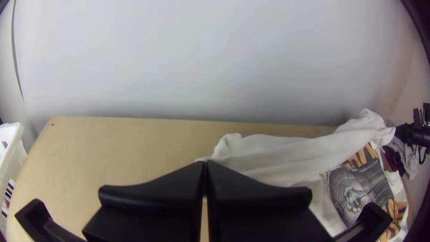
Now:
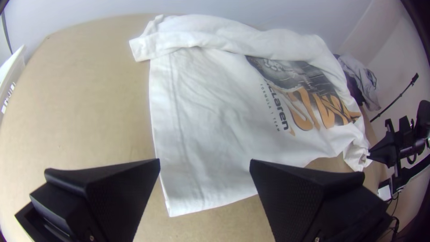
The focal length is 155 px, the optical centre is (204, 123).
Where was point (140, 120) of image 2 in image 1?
out of view
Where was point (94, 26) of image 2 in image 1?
[118, 138]
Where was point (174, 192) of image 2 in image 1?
out of view
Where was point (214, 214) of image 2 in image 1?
out of view
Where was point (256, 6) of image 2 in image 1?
[316, 92]
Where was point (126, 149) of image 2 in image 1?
out of view
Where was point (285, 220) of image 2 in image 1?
on the gripper
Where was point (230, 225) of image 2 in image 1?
out of view
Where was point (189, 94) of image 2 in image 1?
out of view
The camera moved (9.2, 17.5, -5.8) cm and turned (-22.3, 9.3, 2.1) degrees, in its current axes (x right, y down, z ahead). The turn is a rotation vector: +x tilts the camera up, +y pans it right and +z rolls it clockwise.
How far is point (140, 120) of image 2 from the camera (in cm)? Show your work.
Same point in image 1: out of view, so can't triangulate
Depth ≈ 16.1 cm
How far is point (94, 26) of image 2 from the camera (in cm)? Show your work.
Same point in image 1: (118, 138)
Lens distortion: too large to triangulate
Depth ≈ 23.5 cm
